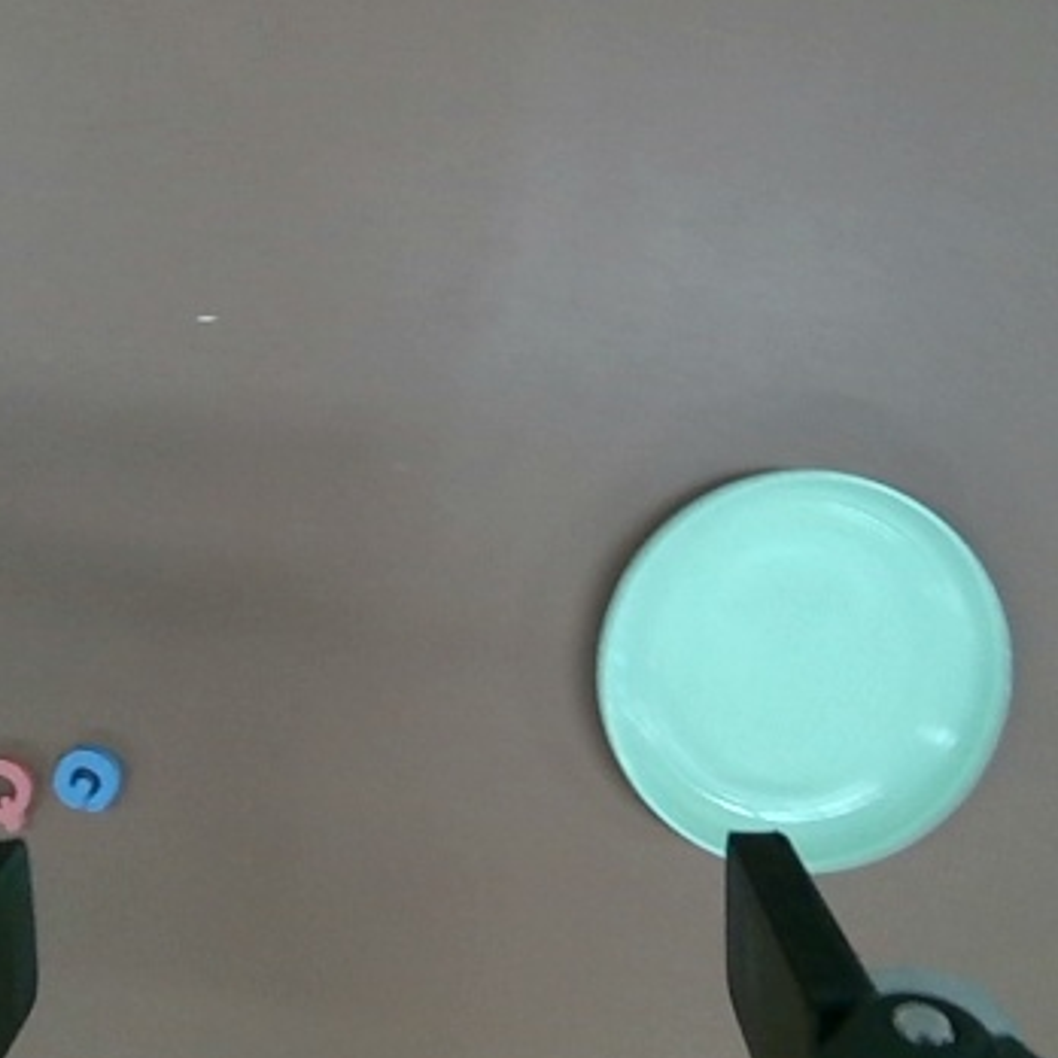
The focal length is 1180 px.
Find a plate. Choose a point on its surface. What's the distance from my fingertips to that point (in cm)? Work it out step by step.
Where the fingertips would meet: at (380, 855), depth ≈ 16.4 cm
Plate: at (804, 649), depth ≈ 58.5 cm
Forward = object depth - fingertip depth = 58.5 - 16.4 = 42.1 cm
Right of the fingertips ≈ 18.3 cm
Down from the fingertips ≈ 5.1 cm
Straight-line distance = √(forward² + right² + down²) = √(42.1² + 18.3² + 5.1²) = 46.2 cm
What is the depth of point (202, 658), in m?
0.588
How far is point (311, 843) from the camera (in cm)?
59.6
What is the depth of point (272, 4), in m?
0.561
